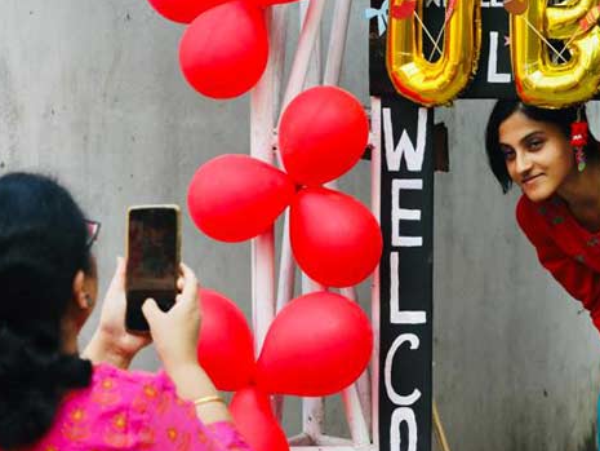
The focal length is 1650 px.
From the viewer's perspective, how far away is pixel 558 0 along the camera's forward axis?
3621 mm

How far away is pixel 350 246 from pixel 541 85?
21.5 inches

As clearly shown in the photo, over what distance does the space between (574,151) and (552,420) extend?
11.3 ft

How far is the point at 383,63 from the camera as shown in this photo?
3776 mm

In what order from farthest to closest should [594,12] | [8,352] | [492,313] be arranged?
1. [492,313]
2. [594,12]
3. [8,352]

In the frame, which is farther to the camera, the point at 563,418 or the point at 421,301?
the point at 563,418

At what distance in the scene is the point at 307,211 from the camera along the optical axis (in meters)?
3.69

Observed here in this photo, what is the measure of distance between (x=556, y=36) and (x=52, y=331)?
1961mm

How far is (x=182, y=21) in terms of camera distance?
3.80m

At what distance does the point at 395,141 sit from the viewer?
12.5ft

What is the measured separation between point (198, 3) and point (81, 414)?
6.54ft

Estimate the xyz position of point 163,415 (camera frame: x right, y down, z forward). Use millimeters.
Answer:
(-156, 217, 1893)

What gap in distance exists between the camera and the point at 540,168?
12.3ft

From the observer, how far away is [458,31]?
3.63 m

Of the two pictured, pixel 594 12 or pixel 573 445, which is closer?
pixel 594 12

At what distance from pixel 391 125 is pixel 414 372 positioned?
0.58 metres

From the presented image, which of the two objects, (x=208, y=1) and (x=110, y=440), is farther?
(x=208, y=1)

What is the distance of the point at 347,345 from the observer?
11.8ft

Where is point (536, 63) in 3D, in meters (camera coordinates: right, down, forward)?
(0.51, -0.35, 3.57)

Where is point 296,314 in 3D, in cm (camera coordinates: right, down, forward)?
(-1, 20, 365)

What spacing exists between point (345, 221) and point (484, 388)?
2.91 m

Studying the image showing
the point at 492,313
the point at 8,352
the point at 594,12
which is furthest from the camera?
the point at 492,313

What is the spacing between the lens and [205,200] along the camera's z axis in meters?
3.67
